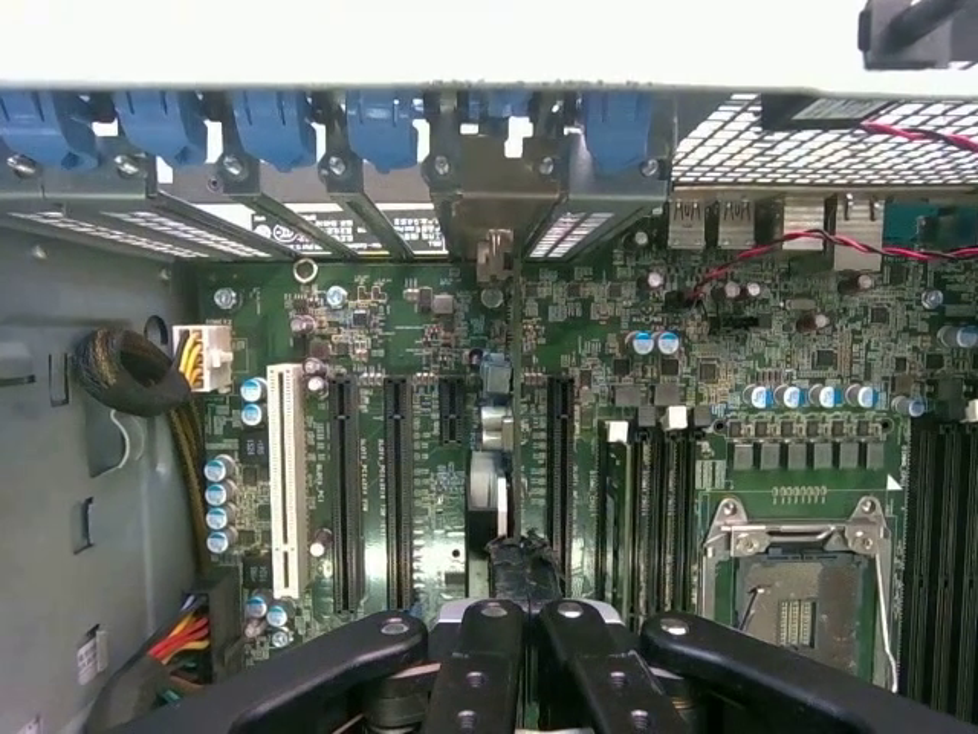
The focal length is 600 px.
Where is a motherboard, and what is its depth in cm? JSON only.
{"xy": [705, 451], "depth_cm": 23.3}
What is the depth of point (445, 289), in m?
0.228
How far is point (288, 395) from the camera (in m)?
0.217
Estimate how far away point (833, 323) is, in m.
0.231
